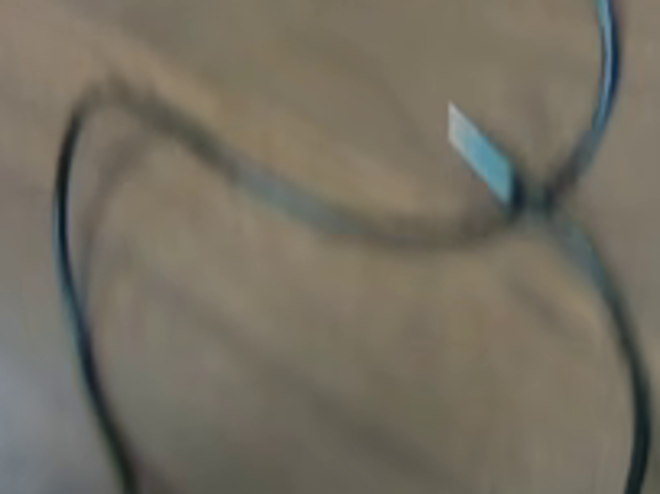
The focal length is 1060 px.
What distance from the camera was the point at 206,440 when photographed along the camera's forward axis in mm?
404

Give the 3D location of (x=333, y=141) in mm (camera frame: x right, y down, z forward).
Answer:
(2, -39, 397)

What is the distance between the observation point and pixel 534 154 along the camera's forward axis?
13.73 inches

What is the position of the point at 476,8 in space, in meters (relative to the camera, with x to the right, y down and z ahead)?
(0.052, -0.085, 0.373)

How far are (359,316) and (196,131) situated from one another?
111mm

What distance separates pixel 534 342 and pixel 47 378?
210 millimetres

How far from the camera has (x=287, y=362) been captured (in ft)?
1.279

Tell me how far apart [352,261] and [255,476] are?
82 millimetres

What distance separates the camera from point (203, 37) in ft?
1.458

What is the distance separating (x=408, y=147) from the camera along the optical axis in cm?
37.8

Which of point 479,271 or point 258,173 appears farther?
point 258,173

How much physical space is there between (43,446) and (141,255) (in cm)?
8.3

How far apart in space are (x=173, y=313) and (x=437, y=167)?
120 mm

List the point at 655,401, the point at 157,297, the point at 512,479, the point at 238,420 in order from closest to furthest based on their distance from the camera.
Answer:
the point at 655,401, the point at 512,479, the point at 238,420, the point at 157,297

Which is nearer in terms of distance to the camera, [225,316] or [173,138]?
[225,316]

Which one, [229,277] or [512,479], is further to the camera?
[229,277]

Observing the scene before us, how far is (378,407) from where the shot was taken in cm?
36.5

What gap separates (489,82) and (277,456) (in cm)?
14.9

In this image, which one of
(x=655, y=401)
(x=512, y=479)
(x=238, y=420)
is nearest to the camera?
(x=655, y=401)

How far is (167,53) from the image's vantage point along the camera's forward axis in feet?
1.490

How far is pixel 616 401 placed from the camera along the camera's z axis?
31.7 cm

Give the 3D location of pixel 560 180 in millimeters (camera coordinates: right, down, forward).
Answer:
(76, -22, 341)

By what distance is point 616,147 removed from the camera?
1.088 feet
